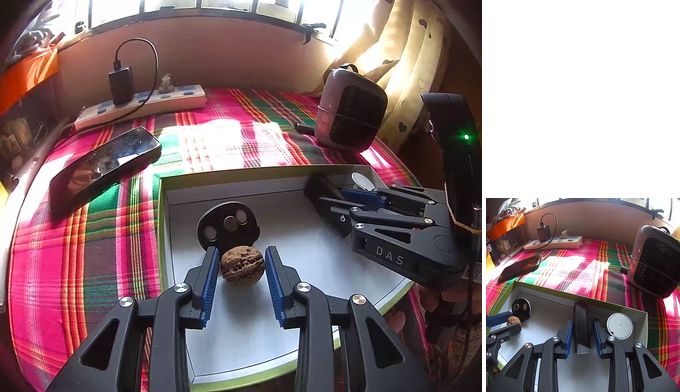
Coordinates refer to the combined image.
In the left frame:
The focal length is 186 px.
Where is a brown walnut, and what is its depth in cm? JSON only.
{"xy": [242, 266], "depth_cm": 11.1}
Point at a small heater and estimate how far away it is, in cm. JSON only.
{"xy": [349, 109], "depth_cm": 20.6}
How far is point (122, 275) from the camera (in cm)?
11.6
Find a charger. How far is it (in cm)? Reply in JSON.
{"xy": [141, 103], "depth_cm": 24.8}
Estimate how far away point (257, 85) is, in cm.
43.6
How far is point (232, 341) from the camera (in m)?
0.100
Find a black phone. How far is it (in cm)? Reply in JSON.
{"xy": [105, 164], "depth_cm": 16.9}
